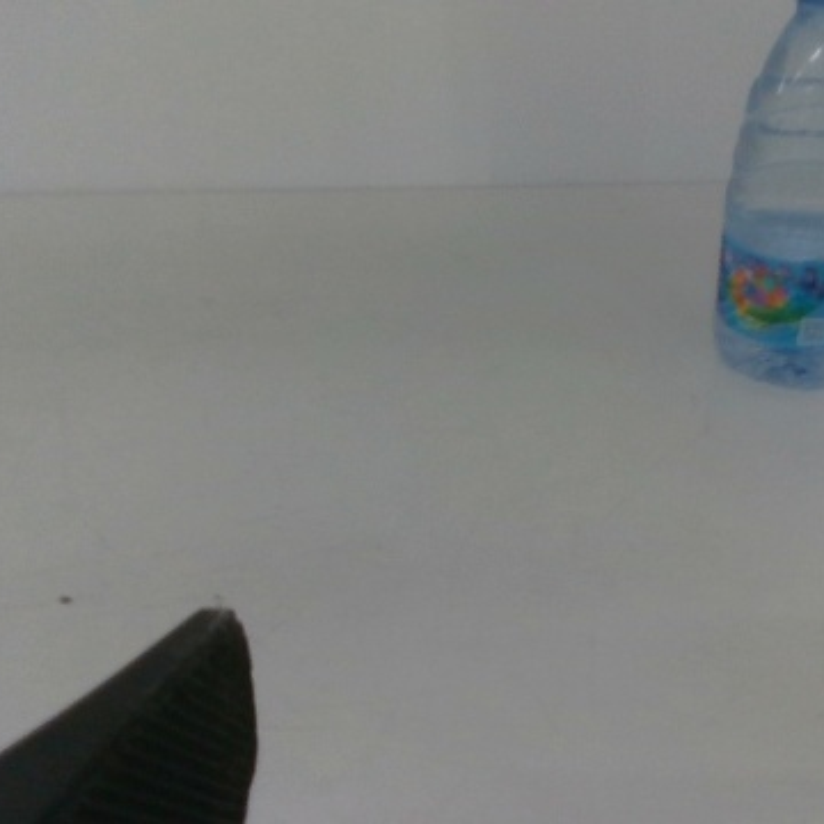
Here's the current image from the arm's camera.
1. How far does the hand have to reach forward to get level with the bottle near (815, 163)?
29.4 cm more.
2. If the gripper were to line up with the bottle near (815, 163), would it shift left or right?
Pretty sure it's right.
